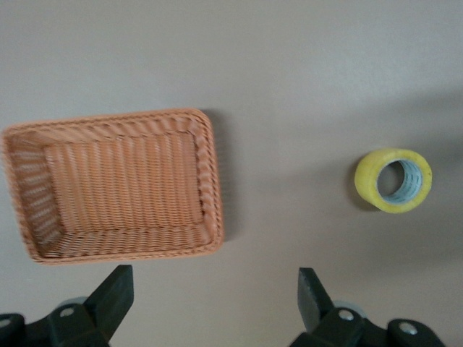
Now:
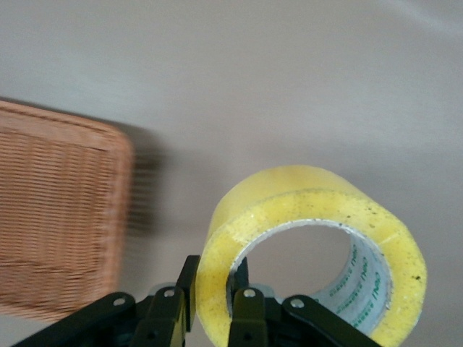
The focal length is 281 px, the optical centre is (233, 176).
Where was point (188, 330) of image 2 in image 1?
on the gripper
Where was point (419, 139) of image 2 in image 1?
[414, 52]
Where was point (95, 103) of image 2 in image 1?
[172, 101]
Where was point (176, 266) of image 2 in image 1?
[259, 202]
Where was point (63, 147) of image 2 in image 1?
[160, 139]
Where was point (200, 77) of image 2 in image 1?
[239, 60]
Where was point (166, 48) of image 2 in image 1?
[210, 48]
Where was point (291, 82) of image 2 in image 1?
[304, 43]
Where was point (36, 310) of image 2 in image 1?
[177, 250]
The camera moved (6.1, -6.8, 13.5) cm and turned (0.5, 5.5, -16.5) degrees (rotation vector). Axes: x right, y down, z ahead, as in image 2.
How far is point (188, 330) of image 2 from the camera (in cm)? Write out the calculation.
Match in image 1: it moves with the camera, so can't triangulate
Depth ≈ 13.0 cm
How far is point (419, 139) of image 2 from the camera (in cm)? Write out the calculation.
Match in image 1: (414, 52)
Lens distortion: small
Corrected for the turn = (414, 52) rotated by (-0.5, -5.5, 16.5) degrees = (403, 111)
Disparity in y = 111 - 139 = -28 px
Pixels from centre = 111 - 176 = -65 px
Depth = (focal length * move down - pixels from centre * move ahead) / disparity = (281 * (-6.8) - (-65) * 13.5) / (-28) = (-1910.8 - (-877.5)) / (-28) = -1033.3 / (-28) = 36.9 cm
